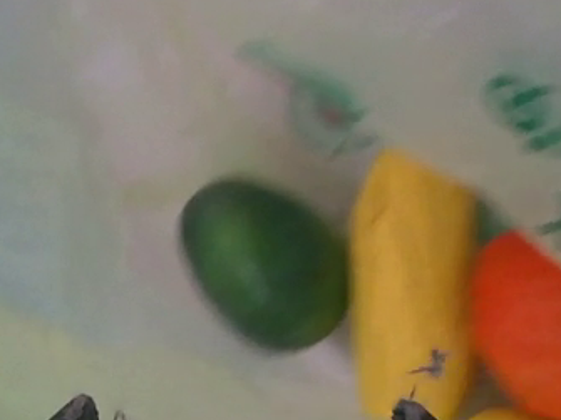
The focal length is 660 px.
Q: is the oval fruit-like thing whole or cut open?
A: whole
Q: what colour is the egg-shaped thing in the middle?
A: it's dark green.
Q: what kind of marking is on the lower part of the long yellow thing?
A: it has a small, dark, irregular smudge on it.
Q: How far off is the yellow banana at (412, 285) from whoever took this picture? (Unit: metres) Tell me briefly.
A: 0.253 m.
